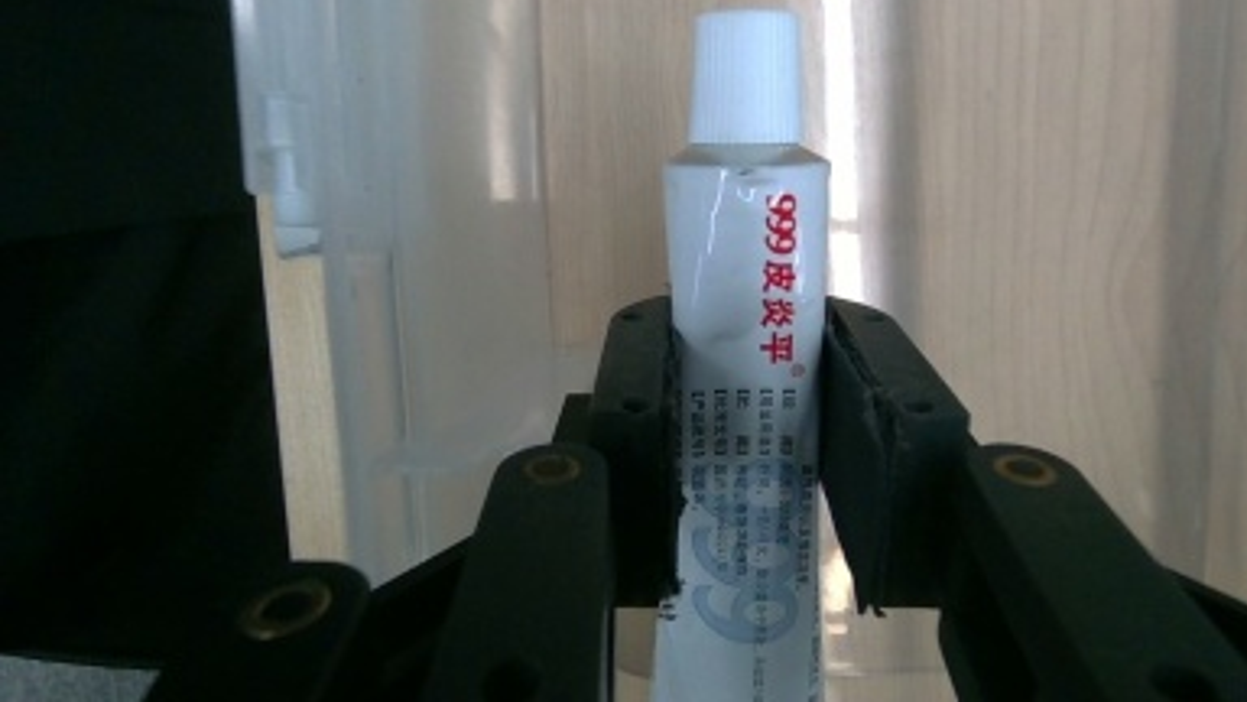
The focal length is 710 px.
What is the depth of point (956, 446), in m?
0.07
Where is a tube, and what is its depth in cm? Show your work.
Location: (738, 645)
Endpoints: (682, 355), (815, 357)
Apparent size = √((815 - 682)² + (357 - 355)²) = 133 px
True size ≈ 1.8 cm
Depth = focal length · true size / apparent size = 710 · 1.8 / 133 = 9.6 cm
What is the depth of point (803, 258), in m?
0.09
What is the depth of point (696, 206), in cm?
8.9
